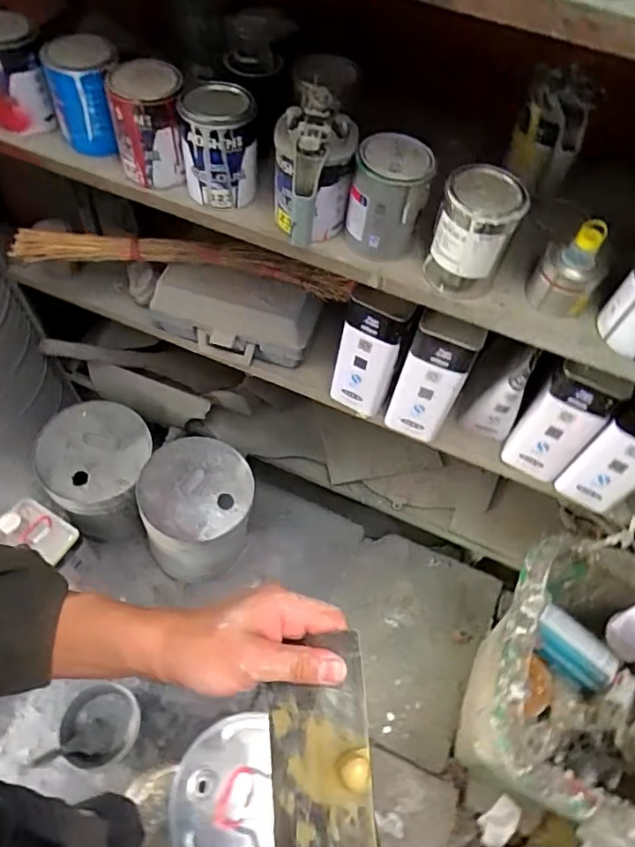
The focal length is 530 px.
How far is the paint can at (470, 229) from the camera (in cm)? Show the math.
Endpoints: (494, 165), (459, 295)
Physical size ≈ 18.2 cm
Apparent size = sqrt((494 - 459)^2 + (295 - 165)^2) = 135 px
Depth = focal length * physical size / apparent size = 530 * 18.2 / 135 = 71.5 cm
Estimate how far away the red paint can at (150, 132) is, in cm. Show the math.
Endpoints: (144, 58), (148, 188)
Physical size ≈ 18.7 cm
Apparent size = sqrt((148 - 144)^2 + (188 - 58)^2) = 130 px
Depth = focal length * physical size / apparent size = 530 * 18.7 / 130 = 76.2 cm
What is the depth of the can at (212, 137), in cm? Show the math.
Endpoints: (217, 81), (217, 209)
Physical size ≈ 18.2 cm
Apparent size = 209 - 81 = 128 px
Depth = focal length * physical size / apparent size = 530 * 18.2 / 128 = 75.4 cm
